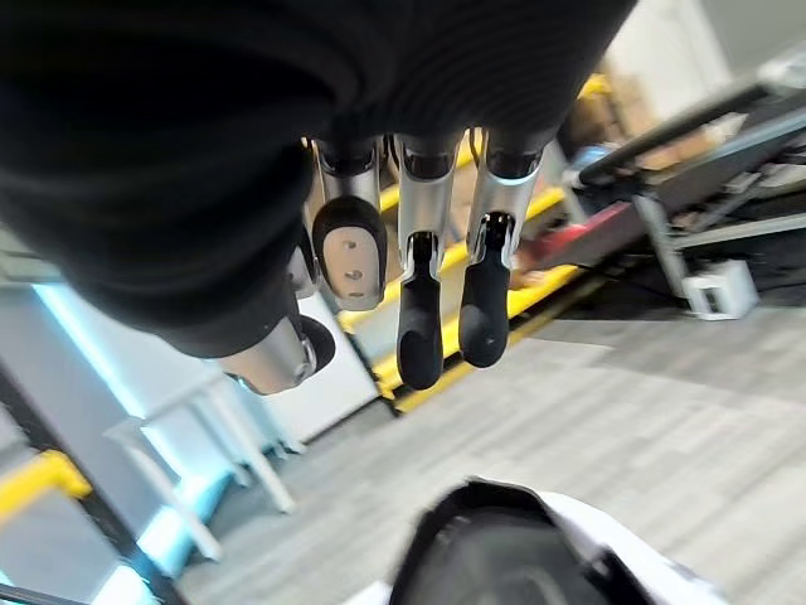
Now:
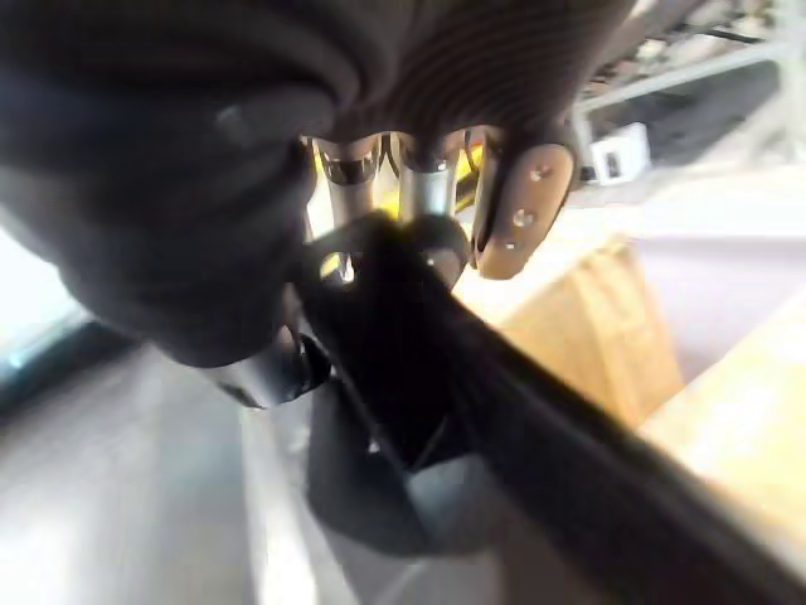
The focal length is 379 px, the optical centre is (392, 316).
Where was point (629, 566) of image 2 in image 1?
on the gripper
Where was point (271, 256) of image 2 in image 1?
on the gripper
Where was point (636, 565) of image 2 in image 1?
on the gripper
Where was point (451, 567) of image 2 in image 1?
out of view
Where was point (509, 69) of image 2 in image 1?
on the gripper
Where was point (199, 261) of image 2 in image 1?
on the gripper
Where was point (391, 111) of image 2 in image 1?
on the gripper
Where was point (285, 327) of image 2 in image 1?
on the gripper
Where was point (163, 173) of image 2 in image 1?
on the gripper
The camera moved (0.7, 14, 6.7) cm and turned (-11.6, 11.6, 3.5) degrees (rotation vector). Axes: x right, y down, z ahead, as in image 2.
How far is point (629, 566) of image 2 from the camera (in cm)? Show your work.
In image 1: it moves with the camera, so can't triangulate
Depth by eye ≈ 4.6 cm
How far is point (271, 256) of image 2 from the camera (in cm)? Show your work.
In image 1: it moves with the camera, so can't triangulate
Depth by eye ≈ 6.9 cm
